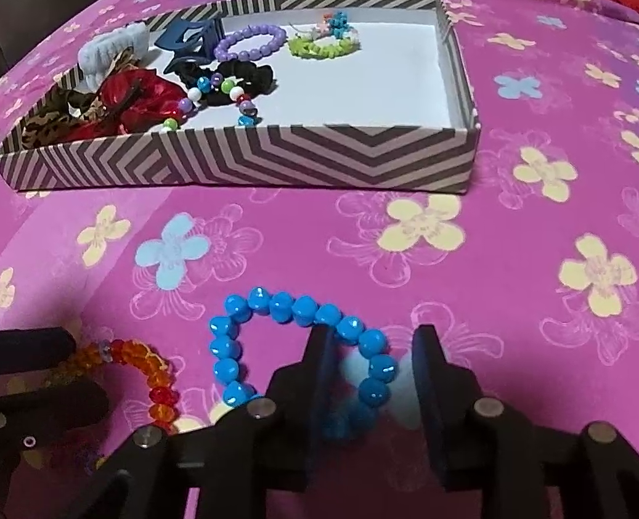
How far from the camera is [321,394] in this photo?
94 millimetres

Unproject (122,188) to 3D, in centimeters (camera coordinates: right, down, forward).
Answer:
(-11.9, -4.0, 20.3)

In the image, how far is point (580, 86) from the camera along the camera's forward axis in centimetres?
21.5

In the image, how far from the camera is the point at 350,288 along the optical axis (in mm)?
145

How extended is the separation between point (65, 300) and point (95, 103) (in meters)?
0.16

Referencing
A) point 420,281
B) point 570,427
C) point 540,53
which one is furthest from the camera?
point 540,53

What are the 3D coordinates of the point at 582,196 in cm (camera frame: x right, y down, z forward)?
(13.2, -3.1, 15.5)

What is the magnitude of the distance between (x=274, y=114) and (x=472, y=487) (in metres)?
0.22

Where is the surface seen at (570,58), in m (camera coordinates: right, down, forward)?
(0.217, -0.178, 0.244)

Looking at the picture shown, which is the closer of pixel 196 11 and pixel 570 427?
pixel 570 427

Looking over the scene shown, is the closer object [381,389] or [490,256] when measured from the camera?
[381,389]

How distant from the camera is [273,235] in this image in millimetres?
166

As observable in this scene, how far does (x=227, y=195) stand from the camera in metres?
0.18

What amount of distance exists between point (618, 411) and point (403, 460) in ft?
0.27

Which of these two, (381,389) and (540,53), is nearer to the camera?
(381,389)

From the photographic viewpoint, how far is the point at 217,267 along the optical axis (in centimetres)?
16.0

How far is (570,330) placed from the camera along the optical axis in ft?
0.39

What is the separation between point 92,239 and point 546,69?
338 millimetres

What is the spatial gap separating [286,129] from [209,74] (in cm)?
14.3

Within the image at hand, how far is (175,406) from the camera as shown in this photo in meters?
0.12

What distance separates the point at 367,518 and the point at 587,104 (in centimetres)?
27.8

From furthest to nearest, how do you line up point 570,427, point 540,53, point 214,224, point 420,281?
point 540,53
point 214,224
point 420,281
point 570,427

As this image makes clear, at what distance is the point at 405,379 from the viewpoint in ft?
0.40
